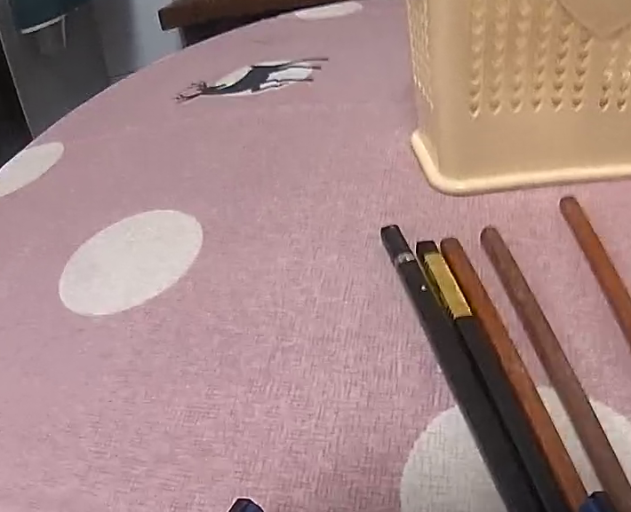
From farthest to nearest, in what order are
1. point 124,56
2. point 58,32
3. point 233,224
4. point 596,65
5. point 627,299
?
point 124,56 → point 58,32 → point 233,224 → point 596,65 → point 627,299

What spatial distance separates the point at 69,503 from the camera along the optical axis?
0.461ft

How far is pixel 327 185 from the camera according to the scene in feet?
0.812

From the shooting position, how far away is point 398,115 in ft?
0.971

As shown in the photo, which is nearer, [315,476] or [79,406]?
[315,476]

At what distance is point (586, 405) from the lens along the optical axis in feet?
0.432

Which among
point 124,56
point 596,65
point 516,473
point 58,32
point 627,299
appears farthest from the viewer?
point 124,56

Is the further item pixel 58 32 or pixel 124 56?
pixel 124 56

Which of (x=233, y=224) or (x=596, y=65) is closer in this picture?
(x=596, y=65)

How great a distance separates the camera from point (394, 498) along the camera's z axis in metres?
0.125

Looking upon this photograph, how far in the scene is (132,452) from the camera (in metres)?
0.151

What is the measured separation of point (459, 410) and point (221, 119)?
25.1 cm

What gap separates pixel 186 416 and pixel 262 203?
0.112m

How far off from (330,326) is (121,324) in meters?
0.082

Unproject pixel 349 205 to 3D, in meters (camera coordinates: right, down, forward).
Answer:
(0.014, -0.021, 0.230)

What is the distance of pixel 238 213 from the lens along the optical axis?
24.1 cm

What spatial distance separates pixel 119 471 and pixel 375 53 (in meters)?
0.341

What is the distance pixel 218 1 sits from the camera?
0.762 metres

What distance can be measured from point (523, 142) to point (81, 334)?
0.633 feet

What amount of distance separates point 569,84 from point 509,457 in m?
0.150

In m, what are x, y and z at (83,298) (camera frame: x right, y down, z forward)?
(-0.099, 0.014, 0.217)

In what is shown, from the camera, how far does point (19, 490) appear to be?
0.147 m

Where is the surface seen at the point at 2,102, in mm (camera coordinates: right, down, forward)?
(-469, -245, 692)
